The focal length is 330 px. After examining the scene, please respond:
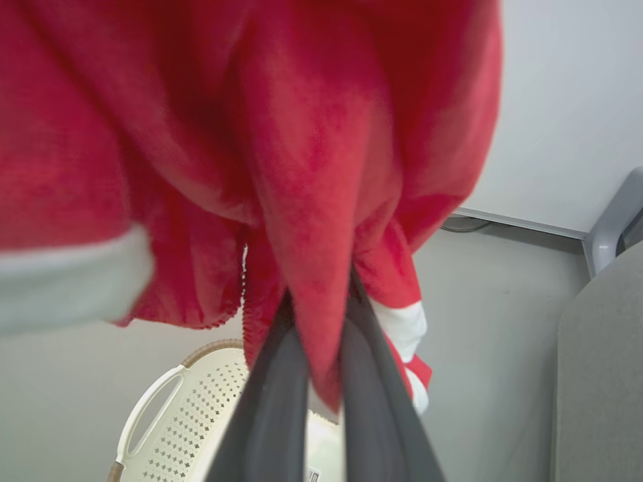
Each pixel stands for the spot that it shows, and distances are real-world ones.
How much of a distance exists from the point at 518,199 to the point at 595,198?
123mm

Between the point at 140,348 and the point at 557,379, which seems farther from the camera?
the point at 140,348

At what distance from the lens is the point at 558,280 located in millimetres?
639

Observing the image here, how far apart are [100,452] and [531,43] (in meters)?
0.875

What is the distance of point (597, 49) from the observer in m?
0.419

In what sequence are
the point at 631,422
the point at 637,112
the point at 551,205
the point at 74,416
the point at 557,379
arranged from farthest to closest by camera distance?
the point at 551,205
the point at 74,416
the point at 637,112
the point at 557,379
the point at 631,422

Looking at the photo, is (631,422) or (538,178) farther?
(538,178)

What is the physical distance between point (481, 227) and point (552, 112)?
30.3cm

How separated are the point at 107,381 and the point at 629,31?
37.09 inches

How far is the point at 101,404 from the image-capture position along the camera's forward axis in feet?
1.758

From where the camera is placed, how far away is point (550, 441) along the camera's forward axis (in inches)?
17.77

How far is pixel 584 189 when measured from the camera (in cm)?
55.9

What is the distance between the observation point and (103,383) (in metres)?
0.560

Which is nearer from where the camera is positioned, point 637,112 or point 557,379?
point 557,379

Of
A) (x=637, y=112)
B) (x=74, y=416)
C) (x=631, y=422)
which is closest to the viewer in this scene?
(x=631, y=422)

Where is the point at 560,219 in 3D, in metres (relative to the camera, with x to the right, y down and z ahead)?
(0.463, -0.042, 0.616)

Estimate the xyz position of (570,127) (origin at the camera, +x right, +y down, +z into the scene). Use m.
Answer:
(0.395, -0.180, 0.499)

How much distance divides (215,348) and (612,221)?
70.6cm

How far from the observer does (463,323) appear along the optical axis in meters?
0.590

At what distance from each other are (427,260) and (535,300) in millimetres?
213

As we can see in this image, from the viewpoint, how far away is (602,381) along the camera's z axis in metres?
0.307

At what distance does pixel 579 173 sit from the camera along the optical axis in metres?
0.542

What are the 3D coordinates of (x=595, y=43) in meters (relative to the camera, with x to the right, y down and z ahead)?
(0.371, -0.269, 0.416)
